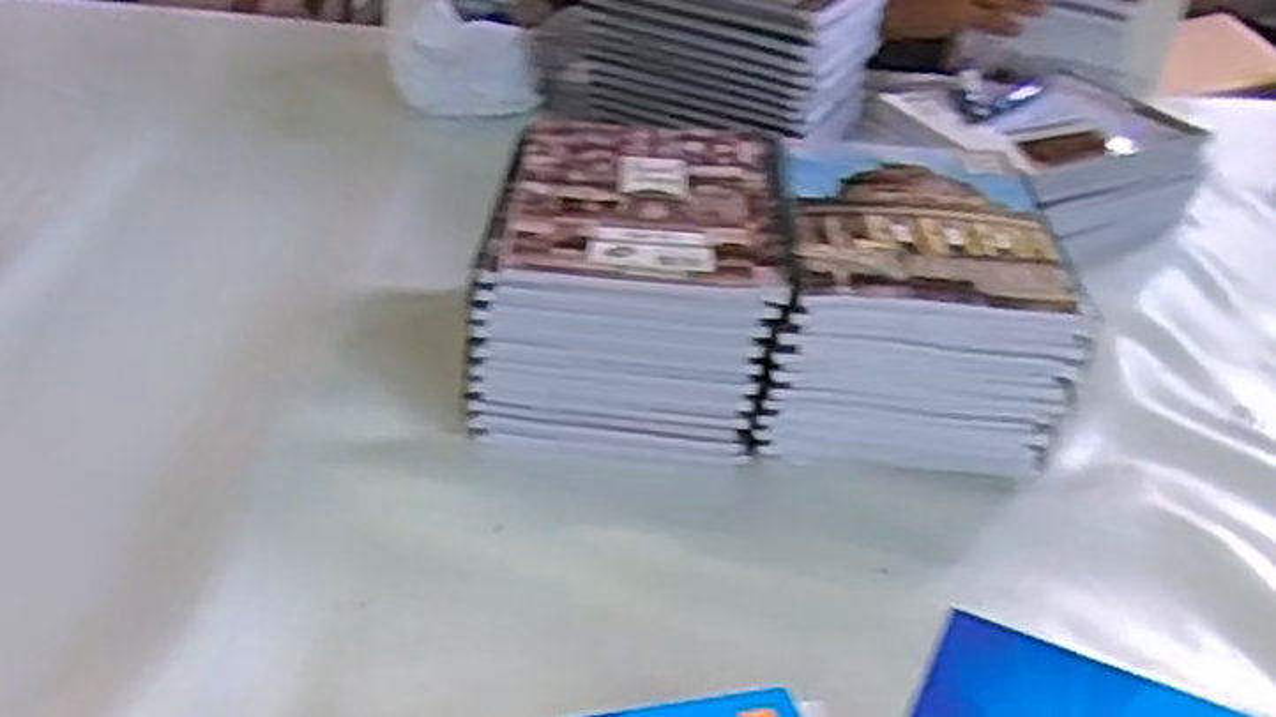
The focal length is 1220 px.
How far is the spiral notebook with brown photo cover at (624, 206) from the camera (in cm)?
70.4
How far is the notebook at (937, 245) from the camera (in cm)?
69.9
